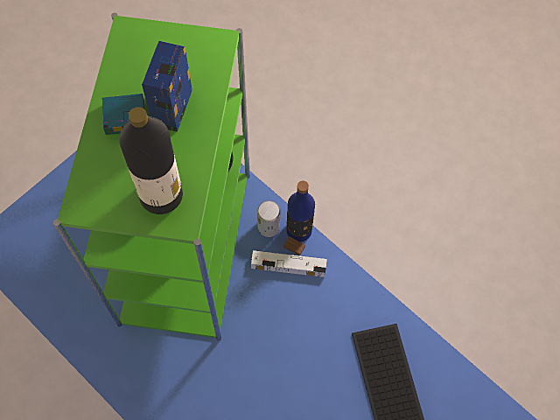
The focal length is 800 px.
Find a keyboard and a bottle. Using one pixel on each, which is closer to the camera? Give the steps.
Keyboard: pixel (387, 374), depth ≈ 218.9 cm
Bottle: pixel (151, 162), depth ≈ 139.9 cm
Compare the depths: 139.9 < 218.9
Closer: bottle
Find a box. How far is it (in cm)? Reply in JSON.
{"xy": [119, 111], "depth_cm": 166.3}
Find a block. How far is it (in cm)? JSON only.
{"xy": [294, 246], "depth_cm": 233.4}
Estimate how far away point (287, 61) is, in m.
3.714
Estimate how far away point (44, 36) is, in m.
3.758
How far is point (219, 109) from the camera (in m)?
1.699
